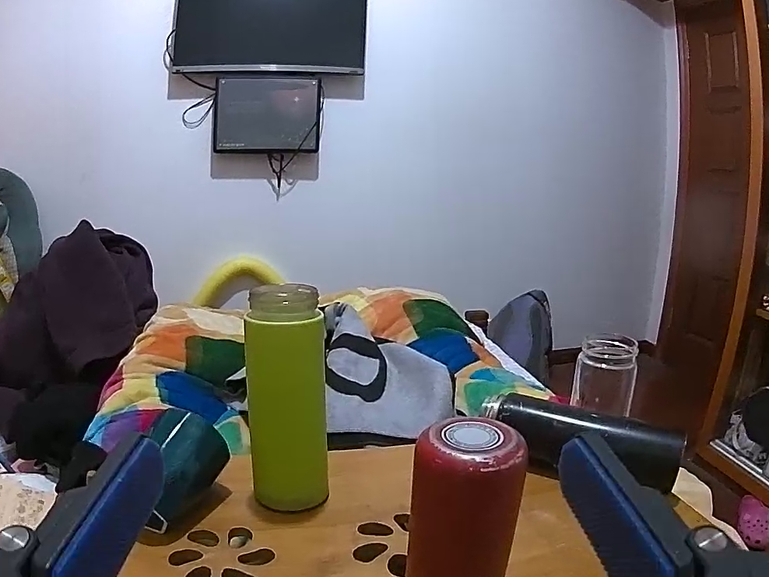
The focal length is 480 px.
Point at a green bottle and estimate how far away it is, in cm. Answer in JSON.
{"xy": [286, 407], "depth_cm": 34.9}
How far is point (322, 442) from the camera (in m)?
0.375
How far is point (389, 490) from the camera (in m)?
0.402
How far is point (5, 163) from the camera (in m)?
1.496
